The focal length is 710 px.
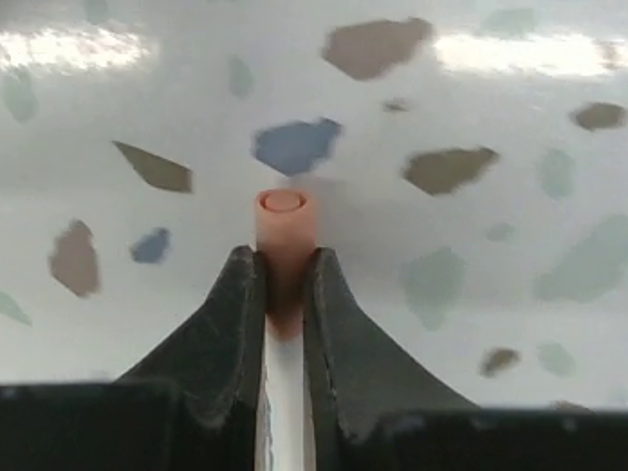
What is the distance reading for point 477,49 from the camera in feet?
0.44

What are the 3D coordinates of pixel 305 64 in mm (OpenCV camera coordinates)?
(-2, -34, 138)

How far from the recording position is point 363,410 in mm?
73

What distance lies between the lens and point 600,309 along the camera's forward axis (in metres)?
0.17

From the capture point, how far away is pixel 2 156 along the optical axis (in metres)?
0.15

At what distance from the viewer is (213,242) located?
0.16 metres

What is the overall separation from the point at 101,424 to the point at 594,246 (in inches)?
5.60

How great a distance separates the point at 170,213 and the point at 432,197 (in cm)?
5.7

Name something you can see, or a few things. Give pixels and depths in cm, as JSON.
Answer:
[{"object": "slim white pen", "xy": [284, 222], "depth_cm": 13.6}]

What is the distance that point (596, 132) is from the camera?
143 millimetres

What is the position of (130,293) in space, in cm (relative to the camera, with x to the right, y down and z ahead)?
(-4.3, 1.3, 16.8)

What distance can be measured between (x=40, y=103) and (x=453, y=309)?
102mm

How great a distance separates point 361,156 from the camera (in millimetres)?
148

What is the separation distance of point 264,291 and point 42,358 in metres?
0.08

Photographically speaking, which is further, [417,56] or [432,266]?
[432,266]

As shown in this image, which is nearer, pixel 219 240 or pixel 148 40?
pixel 148 40

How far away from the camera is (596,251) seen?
158mm

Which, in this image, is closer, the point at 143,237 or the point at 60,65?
the point at 60,65
